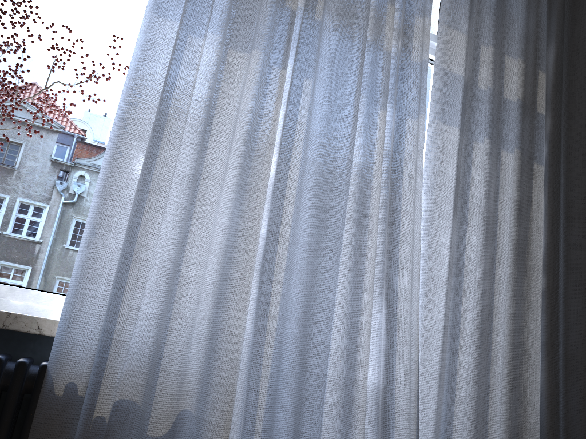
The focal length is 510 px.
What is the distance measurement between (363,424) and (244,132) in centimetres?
79

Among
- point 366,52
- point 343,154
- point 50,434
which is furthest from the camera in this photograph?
point 366,52

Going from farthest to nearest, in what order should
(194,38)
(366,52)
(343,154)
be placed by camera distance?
(366,52), (343,154), (194,38)

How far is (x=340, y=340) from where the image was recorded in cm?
129

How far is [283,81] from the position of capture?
136cm

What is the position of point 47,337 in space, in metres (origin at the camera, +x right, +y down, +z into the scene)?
(-0.59, 0.27, 1.23)

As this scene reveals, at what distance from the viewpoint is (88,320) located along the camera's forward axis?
43.4 inches

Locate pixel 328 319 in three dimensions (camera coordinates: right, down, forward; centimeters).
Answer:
(9, 23, 125)

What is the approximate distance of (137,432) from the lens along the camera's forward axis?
3.59ft

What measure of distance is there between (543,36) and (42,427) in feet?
6.32

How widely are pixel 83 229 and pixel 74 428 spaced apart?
0.63 m

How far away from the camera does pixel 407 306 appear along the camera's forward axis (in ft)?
4.41

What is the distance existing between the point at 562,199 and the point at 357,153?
0.77 m

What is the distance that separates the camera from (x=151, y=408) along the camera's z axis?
3.55 ft

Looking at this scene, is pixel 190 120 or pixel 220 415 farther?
pixel 190 120

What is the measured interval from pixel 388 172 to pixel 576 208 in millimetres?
747

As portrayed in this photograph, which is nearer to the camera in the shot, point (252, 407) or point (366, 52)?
point (252, 407)

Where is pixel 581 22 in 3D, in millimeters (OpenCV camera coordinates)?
(1096, -780, 1929)

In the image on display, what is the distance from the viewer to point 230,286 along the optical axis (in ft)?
3.93

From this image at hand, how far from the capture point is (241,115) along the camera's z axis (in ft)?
4.41

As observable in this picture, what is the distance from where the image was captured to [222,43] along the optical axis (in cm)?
134

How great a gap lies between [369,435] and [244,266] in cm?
54

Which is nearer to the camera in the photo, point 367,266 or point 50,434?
point 50,434
